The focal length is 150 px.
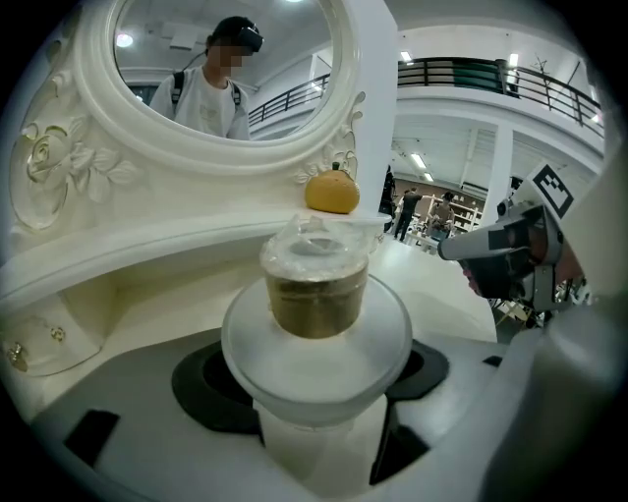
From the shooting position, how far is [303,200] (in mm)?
295

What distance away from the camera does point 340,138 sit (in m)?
0.294

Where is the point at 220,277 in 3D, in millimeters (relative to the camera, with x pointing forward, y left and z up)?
(188, 132, -38)

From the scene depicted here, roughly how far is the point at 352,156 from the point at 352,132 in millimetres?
63

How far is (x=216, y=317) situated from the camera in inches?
5.31

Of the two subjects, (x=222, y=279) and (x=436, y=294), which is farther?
(x=436, y=294)

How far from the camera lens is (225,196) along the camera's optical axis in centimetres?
18.7

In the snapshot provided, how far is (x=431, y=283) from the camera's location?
0.257 meters

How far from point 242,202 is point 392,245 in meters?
0.438

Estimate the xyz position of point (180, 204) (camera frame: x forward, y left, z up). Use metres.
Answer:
(0.146, 0.170, 0.058)

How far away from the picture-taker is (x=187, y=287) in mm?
156

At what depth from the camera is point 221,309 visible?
5.73 inches

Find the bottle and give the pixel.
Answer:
(316, 329)

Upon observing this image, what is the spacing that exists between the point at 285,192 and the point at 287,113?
4.590 metres

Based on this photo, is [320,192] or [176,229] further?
[320,192]

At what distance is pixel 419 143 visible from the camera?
282.6 centimetres

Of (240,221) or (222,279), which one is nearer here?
(240,221)

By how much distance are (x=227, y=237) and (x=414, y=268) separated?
1.215 feet
